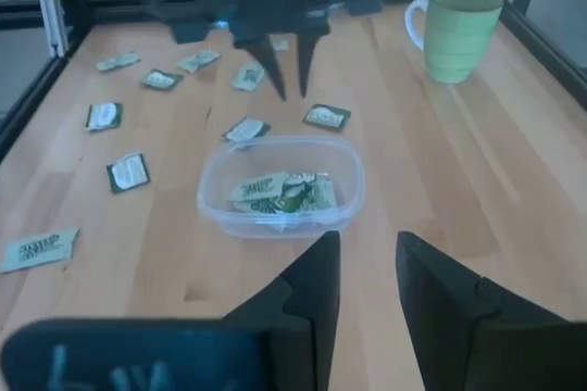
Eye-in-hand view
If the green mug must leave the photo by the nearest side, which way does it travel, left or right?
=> Right.
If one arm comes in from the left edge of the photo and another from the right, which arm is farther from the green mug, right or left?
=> Left.
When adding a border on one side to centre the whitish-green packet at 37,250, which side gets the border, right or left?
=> Left.
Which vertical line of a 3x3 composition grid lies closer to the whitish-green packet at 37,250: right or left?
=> Left.
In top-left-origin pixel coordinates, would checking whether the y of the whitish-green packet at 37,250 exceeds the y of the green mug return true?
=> Yes.
